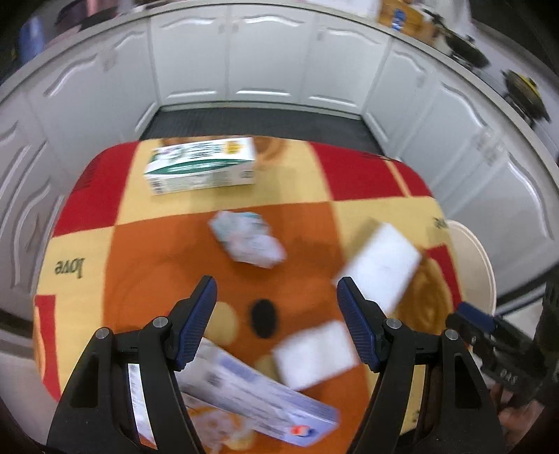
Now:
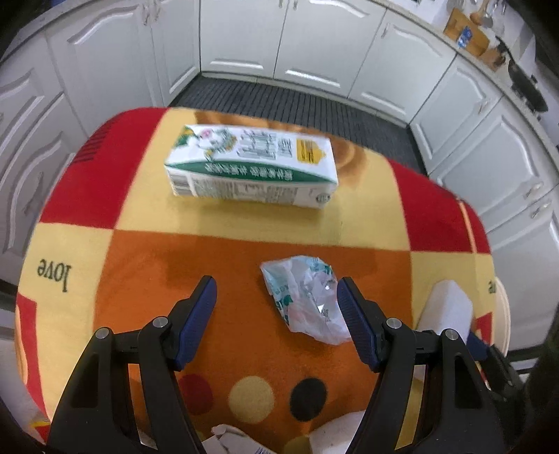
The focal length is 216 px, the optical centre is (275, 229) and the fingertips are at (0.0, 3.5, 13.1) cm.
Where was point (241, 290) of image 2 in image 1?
[202, 243]
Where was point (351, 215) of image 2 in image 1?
[276, 184]
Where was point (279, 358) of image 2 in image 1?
[233, 284]
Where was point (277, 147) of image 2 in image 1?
[211, 149]
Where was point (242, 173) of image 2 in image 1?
[191, 168]
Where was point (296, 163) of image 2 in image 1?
[225, 155]
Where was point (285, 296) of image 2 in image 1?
[229, 238]
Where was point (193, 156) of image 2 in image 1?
[160, 165]
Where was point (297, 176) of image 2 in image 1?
[225, 162]
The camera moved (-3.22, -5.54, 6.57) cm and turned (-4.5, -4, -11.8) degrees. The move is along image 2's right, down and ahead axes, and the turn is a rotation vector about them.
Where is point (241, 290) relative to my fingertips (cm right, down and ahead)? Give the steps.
In image 1: (202, 243)
Lens distortion: small
Corrected for the turn = (202, 243) rotated by (4.5, 4, 11.8) degrees = (219, 213)
Shift in y = 213 - 290 = -77 px
Pixels from centre = 213 - 229 = -16 px
Depth = (focal length × move down - pixels from centre × move ahead) / shift = (216 × (-5.54) - (-16) × 6.57) / (-77) = (-1196.64 - (-105.12)) / (-77) = -1091.52 / (-77) = 14.2 cm
Right of the camera ≈ -2.3 cm
Down from the camera ≈ 4.2 cm
From the fingertips = (right, down, depth) - fingertips = (-2.3, 4.2, 14.2) - (0.0, 3.5, 13.1) = (-2.3, 0.7, 1.1) cm
Between the fingers? maybe
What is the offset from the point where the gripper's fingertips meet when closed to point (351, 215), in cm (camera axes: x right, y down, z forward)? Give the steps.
In image 1: (276, 184)
Lens distortion: small
Corrected for the turn = (276, 184) rotated by (4.5, 4, 11.8) degrees = (302, 169)
Shift in x = 302 - 351 = -49 px
Pixels from centre = 302 - 275 = 27 px
Depth = (focal length × move right - pixels from centre × move ahead) / shift = (216 × (-3.22) - 27 × 6.57) / (-49) = (-695.52 - 177.39) / (-49) = -872.91 / (-49) = 17.8 cm
Right of the camera ≈ 6.6 cm
Down from the camera ≈ -1.2 cm
From the fingertips = (right, down, depth) - fingertips = (6.6, -1.2, 17.8) - (0.0, 3.5, 13.1) = (6.6, -4.7, 4.7) cm
Between the fingers? no
